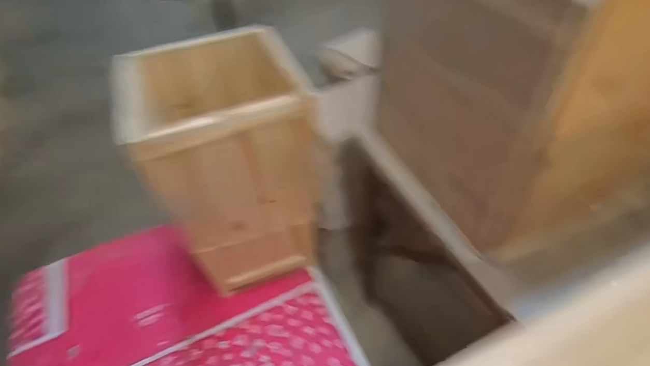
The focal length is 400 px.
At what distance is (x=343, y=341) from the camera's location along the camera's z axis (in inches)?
30.33

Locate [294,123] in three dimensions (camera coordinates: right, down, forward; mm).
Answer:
(-50, -97, 643)

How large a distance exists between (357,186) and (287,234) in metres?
0.244

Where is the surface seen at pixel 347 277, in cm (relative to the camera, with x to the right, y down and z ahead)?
(6.8, 29.2, 123.6)

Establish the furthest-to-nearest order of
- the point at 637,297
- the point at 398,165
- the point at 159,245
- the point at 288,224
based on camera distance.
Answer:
1. the point at 159,245
2. the point at 288,224
3. the point at 398,165
4. the point at 637,297

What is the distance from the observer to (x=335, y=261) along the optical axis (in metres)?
1.234

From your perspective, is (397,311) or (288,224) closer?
(288,224)

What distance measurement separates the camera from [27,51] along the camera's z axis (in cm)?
180.6

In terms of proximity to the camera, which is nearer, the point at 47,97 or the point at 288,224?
the point at 288,224

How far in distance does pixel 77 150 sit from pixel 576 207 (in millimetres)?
2091

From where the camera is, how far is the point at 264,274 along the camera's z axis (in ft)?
2.652

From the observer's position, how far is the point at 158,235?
916 millimetres

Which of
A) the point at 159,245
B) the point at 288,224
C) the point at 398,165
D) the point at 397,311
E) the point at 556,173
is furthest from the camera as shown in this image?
the point at 397,311

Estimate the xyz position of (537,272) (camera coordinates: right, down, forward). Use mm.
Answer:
(280, 118, 525)

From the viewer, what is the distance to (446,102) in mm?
567

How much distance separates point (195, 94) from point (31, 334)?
598 mm

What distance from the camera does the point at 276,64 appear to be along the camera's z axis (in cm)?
74.0

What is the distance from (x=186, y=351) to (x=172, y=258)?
22.3cm

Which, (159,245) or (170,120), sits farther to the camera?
(159,245)

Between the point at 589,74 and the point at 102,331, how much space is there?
0.914 m

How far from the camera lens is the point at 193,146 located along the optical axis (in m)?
0.542

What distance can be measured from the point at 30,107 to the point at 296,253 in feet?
5.473

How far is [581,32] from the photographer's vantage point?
0.349 meters
